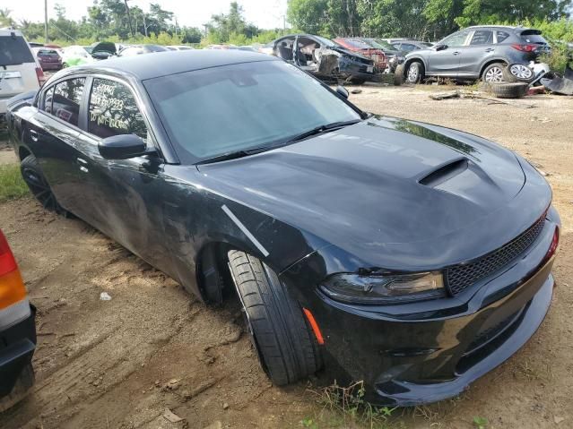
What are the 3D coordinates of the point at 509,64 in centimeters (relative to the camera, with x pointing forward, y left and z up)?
(1062, -519, 350)

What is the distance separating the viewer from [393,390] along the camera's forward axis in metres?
1.84

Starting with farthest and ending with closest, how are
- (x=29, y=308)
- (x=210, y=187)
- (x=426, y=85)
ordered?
(x=426, y=85) > (x=210, y=187) > (x=29, y=308)

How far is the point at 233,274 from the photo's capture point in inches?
87.1

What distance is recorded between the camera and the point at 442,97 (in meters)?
10.3

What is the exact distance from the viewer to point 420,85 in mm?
12969

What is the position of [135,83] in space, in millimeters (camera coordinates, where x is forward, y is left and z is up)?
(2859, 943, 819)

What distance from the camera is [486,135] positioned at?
6.83 metres

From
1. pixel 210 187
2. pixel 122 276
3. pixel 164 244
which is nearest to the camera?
pixel 210 187

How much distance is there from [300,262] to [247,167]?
74cm

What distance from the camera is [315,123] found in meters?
2.97

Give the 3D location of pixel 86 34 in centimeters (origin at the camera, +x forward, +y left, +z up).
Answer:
(6844, 2996, 2700)

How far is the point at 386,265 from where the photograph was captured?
1.71 meters

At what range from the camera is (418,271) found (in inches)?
67.0

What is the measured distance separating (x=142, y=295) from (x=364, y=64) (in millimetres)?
11403

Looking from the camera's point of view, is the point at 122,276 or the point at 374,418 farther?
the point at 122,276

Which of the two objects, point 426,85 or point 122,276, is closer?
point 122,276

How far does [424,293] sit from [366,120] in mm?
1772

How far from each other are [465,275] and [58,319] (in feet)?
8.33

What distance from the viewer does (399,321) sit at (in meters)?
1.71

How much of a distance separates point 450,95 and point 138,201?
30.1 feet

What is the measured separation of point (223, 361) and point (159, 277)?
114 centimetres

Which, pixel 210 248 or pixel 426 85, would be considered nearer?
pixel 210 248
